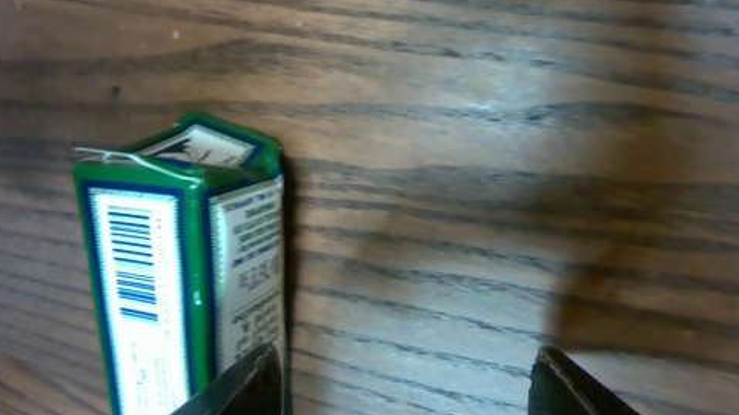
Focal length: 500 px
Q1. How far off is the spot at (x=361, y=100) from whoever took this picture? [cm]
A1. 10.1 cm

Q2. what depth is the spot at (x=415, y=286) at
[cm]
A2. 11.0 cm

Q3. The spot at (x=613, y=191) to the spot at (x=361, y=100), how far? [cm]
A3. 5.1 cm

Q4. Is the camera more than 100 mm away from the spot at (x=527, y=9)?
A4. no

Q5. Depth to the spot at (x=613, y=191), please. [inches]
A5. 3.4 in

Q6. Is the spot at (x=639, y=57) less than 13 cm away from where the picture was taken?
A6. yes

